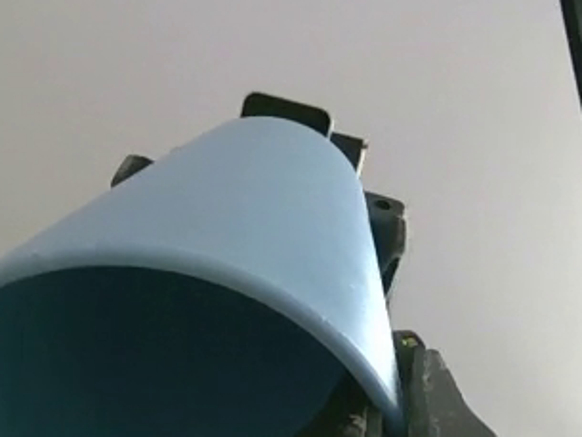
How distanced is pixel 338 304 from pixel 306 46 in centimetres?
69.3

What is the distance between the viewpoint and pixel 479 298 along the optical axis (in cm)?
82.3

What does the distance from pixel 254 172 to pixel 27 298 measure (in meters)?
0.051

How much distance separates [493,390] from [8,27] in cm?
61.7

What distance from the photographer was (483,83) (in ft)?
2.684

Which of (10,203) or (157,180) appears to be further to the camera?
(10,203)

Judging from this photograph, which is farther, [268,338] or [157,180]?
[268,338]

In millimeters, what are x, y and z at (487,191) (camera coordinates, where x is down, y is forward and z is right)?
(-30, 822, 221)

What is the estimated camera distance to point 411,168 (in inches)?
31.68

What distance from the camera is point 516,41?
2.699 ft

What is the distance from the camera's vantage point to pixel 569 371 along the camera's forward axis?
84.7 centimetres

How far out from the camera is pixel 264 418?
0.587ft

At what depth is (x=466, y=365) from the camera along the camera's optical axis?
822 millimetres

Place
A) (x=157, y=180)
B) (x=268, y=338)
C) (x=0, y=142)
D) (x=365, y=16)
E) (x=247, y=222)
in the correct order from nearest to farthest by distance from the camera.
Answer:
1. (x=247, y=222)
2. (x=157, y=180)
3. (x=268, y=338)
4. (x=0, y=142)
5. (x=365, y=16)

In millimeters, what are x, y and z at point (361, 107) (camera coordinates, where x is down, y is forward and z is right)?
(-116, 794, 76)

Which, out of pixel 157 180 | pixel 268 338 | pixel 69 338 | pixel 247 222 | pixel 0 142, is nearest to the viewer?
pixel 247 222

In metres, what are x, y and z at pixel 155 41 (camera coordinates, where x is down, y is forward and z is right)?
(-0.169, 0.758, -0.126)

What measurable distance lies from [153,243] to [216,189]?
0.036 m

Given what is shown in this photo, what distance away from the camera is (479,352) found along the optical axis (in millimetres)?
824

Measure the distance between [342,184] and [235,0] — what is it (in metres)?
0.619

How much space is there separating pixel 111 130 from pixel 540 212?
469 mm

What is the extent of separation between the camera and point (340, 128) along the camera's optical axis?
79.0 cm

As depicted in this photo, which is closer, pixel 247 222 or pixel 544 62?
pixel 247 222
